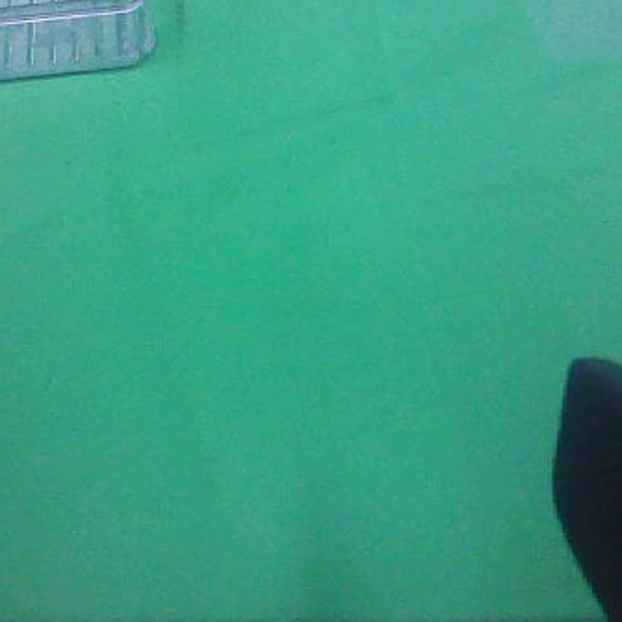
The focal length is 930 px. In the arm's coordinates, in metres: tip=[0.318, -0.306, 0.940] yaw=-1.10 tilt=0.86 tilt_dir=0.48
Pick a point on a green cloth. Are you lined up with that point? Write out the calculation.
Green cloth: at (210, 327)
Going straight down, the gripper lands at: (193, 600)
Gap right in the image ≈ 0.008 m
Gap up in the image ≈ 0.097 m
Image right, in the arm's axes = (cos(yaw), sin(yaw)) = (cos(-1.10), sin(-1.10)) = (0.454, -0.891)
Image up, in the arm's axes = (-sin(yaw), cos(yaw)) = (0.891, 0.454)
Move = gap right * image right + gap up * image up = 0.008 * (0.454, -0.891) + 0.097 * (0.891, 0.454) = (0.090, 0.037) m
Goal = tip + move = (0.318, -0.306) + (0.090, 0.037) = (0.408, -0.269) m
Length of the move = sqrt(0.090^2 + 0.037^2) = 0.097 m
Lined up (within 0.02 m)? 0.097 >= 0.02, so no
